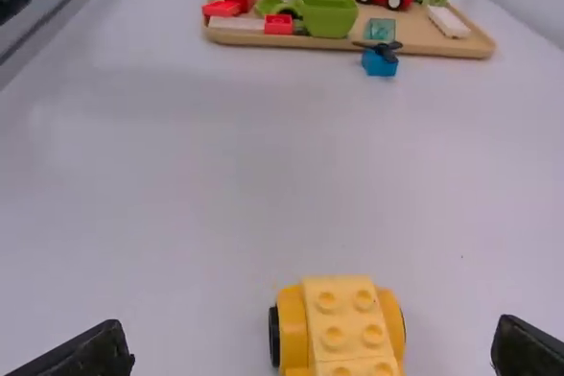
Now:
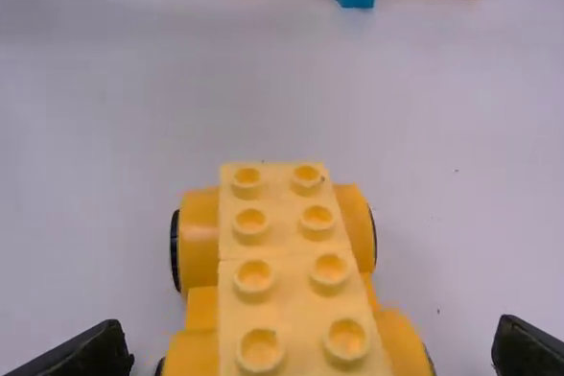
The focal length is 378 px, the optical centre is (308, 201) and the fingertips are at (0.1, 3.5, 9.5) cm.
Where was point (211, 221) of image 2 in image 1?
[300, 319]
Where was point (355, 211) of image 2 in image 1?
[393, 317]
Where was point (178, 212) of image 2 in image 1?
[277, 310]
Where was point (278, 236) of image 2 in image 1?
[350, 346]
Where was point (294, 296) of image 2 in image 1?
out of view
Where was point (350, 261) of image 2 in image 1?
[394, 365]
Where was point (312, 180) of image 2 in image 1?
[368, 303]
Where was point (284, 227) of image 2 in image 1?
[353, 340]
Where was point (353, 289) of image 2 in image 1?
out of view
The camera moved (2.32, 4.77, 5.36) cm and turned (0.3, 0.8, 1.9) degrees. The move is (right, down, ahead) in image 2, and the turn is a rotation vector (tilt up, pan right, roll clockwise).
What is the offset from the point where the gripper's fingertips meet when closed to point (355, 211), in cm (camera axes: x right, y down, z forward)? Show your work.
In image 1: (393, 317)
Lens distortion: small
Without the rotation = (393, 317) rotated by (-0.3, -0.8, -1.9) degrees = (391, 316)
Parallax in y = 316 - 211 = 105 px
Pixels from centre = 316 - 201 = 115 px
Depth = (focal length × move down - pixels from centre × move ahead) / parallax = (378 × 4.77 - 115 × 5.36) / 105 = (1803.06 - 616.4) / 105 = 1186.66 / 105 = 11.3 cm
Right of the camera = (x - centre x) × depth / focal length = (355 - 308) × 11.3 / 378 = 1.4 cm
Down from the camera = (y - centre y) × depth / focal length = (211 - 201) × 11.3 / 378 = 0.3 cm
From the fingertips = (right, down, depth) - fingertips = (1.4, 0.3, 11.3) - (0.1, 3.5, 9.5) = (1.3, -3.2, 1.8) cm
Would closing now pinch that exact spot? no
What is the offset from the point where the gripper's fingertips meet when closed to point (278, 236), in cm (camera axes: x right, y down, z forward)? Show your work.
In image 1: (350, 346)
Lens distortion: small
Without the rotation = (350, 346) rotated by (-0.3, -0.8, -1.9) degrees = (350, 347)
Parallax in y = 347 - 236 = 111 px
Pixels from centre = 347 - 201 = 146 px
Depth = (focal length × move down - pixels from centre × move ahead) / parallax = (378 × 4.77 - 146 × 5.36) / 111 = (1803.06 - 782.56) / 111 = 1020.5 / 111 = 9.2 cm
Right of the camera = (x - centre x) × depth / focal length = (278 - 308) × 9.2 / 378 = -0.7 cm
Down from the camera = (y - centre y) × depth / focal length = (236 - 201) × 9.2 / 378 = 0.9 cm
From the fingertips = (right, down, depth) - fingertips = (-0.7, 0.9, 9.2) - (0.1, 3.5, 9.5) = (-0.8, -2.6, -0.3) cm
Would closing now pinch that exact spot? no
